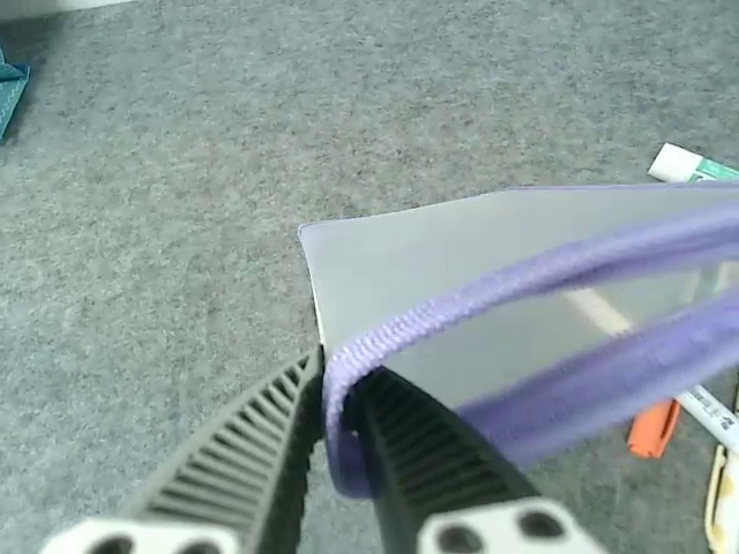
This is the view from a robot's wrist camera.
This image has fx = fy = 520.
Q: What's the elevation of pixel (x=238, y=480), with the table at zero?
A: 17.1 cm
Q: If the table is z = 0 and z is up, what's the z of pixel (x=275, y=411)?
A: 15.7 cm
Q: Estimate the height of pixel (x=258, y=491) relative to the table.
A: 17.3 cm
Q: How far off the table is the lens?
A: 26.2 cm
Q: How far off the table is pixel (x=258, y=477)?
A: 17.0 cm
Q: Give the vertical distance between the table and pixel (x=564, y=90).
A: 0.0 cm
